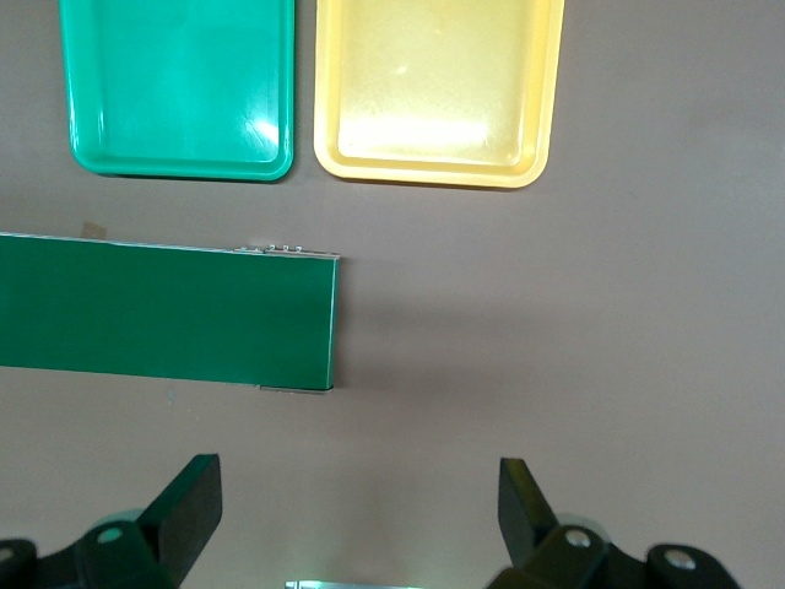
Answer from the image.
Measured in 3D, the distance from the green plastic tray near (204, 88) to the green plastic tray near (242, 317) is 27 centimeters.
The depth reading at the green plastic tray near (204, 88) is 54 centimeters.
